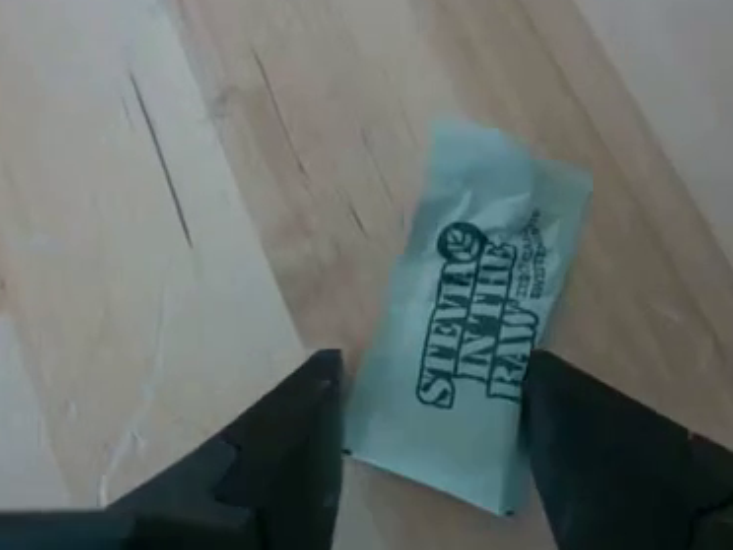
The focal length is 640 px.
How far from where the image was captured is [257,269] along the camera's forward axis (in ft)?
0.372

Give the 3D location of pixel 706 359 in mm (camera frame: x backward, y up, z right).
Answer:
(-109, -15, 59)

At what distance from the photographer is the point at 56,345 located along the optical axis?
11.2 cm

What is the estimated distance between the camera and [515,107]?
0.117 metres

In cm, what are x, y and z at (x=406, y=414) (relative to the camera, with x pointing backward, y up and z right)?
(-10.7, -2.3, 0.7)

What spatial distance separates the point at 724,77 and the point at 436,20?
0.055m

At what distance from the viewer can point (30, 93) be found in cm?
12.0

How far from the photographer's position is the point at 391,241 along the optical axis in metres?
0.114

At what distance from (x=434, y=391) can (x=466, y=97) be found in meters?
0.054

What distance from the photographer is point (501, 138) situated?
103 mm

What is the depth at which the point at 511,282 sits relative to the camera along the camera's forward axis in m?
0.106

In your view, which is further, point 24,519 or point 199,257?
point 199,257

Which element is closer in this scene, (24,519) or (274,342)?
(24,519)

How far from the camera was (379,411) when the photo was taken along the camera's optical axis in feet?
0.354

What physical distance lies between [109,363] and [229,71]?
57 millimetres

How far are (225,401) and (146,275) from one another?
1.04 inches

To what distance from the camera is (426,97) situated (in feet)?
0.387

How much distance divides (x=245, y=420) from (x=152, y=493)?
1.8 centimetres

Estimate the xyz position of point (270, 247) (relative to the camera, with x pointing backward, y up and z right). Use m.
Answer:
(-0.114, 0.005, -0.017)

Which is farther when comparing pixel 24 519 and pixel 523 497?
pixel 523 497

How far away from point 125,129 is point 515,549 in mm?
101
